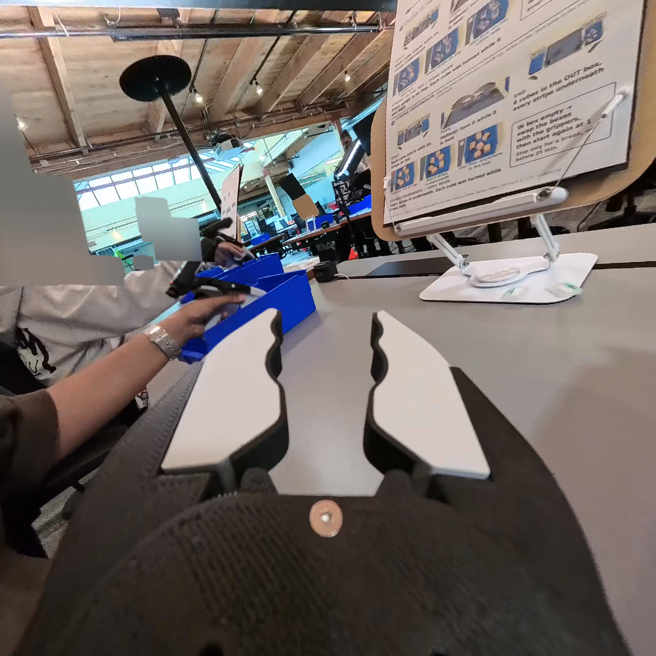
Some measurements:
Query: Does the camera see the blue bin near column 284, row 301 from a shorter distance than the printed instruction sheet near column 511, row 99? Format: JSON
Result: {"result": false}
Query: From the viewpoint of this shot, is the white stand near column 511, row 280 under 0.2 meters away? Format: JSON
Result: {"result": false}
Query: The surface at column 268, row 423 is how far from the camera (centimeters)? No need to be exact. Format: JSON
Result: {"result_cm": 7}
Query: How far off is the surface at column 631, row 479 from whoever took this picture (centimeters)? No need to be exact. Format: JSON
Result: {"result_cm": 17}
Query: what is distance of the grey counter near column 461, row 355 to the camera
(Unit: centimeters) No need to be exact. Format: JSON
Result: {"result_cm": 33}
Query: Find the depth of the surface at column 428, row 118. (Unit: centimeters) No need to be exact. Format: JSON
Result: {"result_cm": 39}
